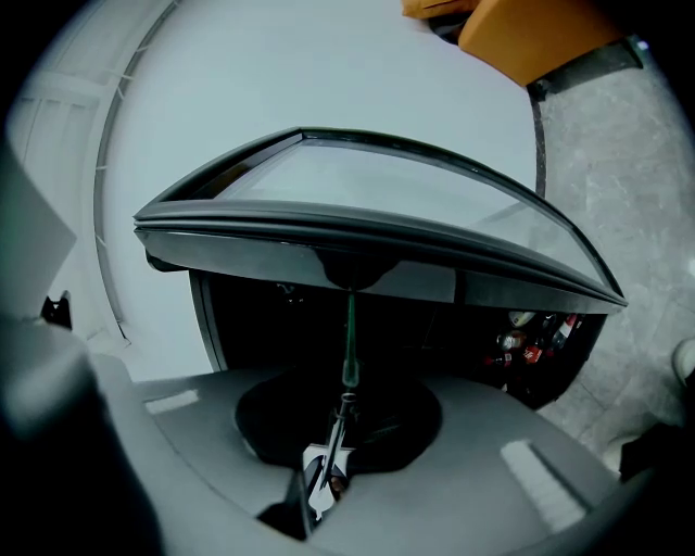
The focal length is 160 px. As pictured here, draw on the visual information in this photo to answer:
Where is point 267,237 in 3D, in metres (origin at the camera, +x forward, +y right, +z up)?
(0.082, -0.043, 0.020)

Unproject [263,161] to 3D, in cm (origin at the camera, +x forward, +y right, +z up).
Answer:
(19.0, -11.9, 16.0)

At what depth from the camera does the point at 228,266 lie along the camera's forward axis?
9.8 centimetres

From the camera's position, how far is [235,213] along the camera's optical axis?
3.07 inches

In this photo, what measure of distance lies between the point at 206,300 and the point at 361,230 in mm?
175

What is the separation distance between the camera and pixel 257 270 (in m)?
0.100

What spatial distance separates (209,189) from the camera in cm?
11.7

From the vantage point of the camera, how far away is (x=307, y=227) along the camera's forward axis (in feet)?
0.262

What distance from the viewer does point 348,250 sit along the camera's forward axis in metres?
0.097

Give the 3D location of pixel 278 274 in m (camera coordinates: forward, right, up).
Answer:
(0.106, -0.047, 0.000)

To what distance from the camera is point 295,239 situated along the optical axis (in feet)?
0.271

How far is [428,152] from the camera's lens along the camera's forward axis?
11.68 inches

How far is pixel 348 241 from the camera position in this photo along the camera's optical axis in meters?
0.081
